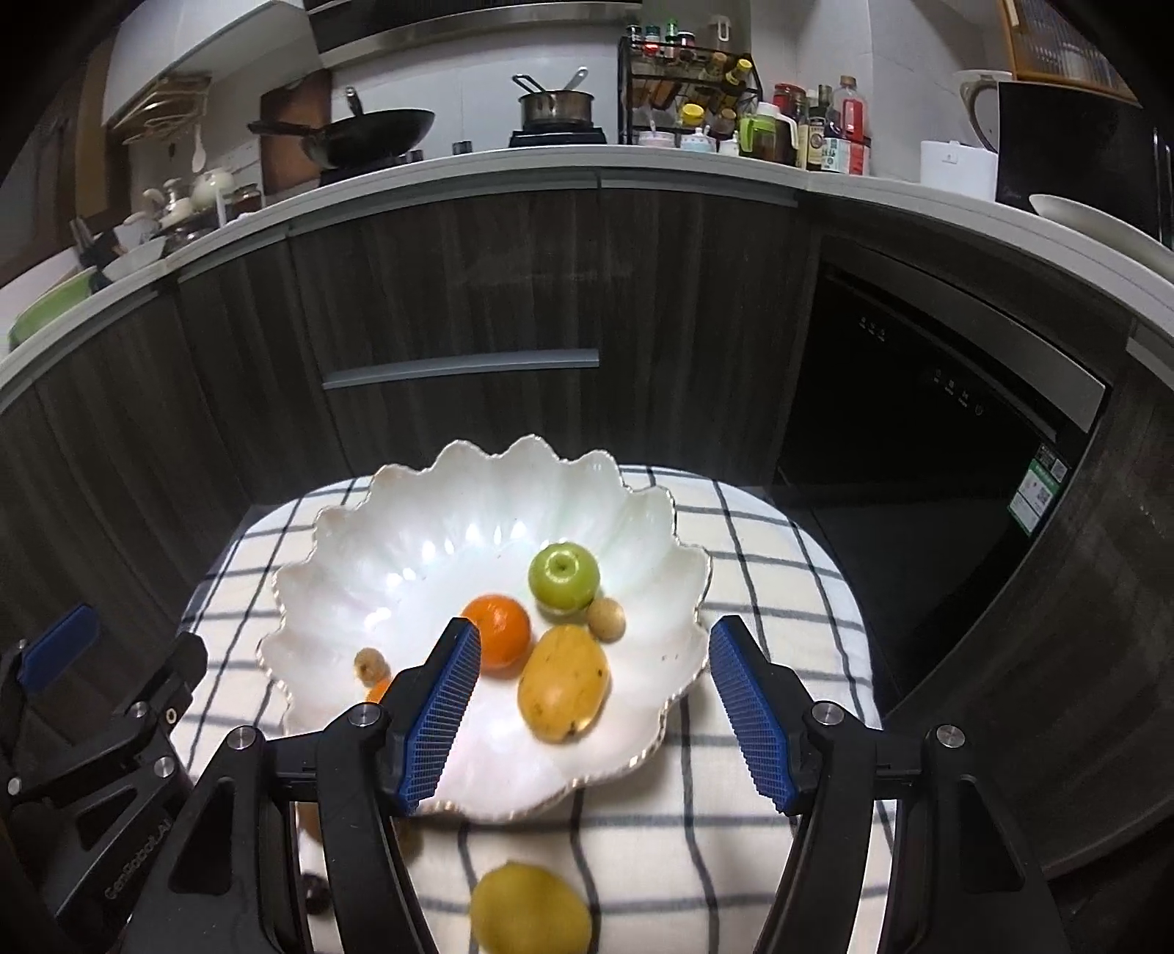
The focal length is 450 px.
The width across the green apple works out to 2 inches.
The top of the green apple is 2 inches above the table.
